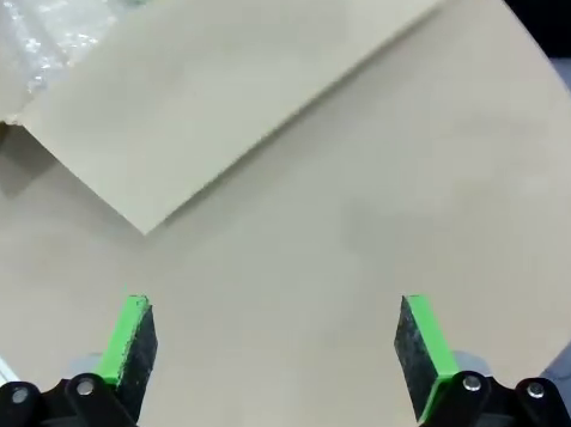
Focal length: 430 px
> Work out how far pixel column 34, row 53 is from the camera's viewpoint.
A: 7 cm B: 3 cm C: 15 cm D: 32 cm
D
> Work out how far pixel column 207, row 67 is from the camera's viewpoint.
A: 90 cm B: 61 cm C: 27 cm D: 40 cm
C
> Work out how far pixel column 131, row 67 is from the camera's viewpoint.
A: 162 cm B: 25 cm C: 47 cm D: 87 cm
B
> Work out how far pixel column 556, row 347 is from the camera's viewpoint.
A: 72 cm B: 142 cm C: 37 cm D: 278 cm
C
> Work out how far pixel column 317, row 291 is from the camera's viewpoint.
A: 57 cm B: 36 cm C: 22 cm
B
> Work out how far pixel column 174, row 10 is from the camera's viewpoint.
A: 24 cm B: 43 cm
A
